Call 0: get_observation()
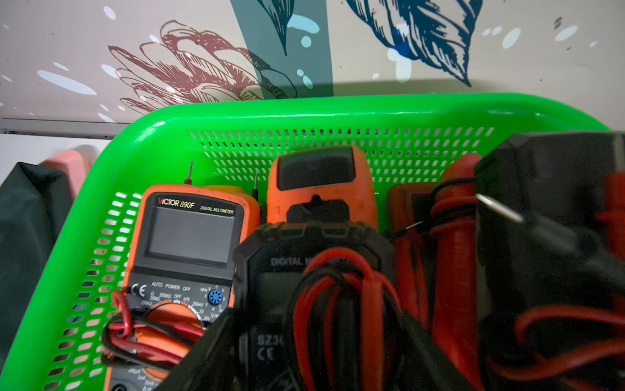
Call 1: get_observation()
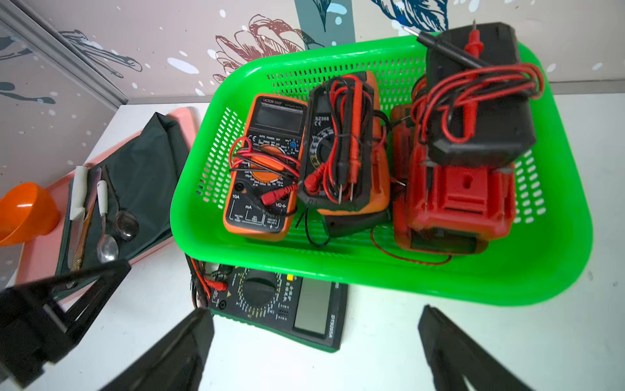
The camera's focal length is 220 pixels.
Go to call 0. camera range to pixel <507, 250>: 91 millimetres
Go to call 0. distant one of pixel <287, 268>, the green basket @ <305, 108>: the green basket @ <305, 108>
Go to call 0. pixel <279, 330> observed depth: 83 millimetres
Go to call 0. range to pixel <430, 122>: 161 millimetres
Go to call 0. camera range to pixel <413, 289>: 165 millimetres
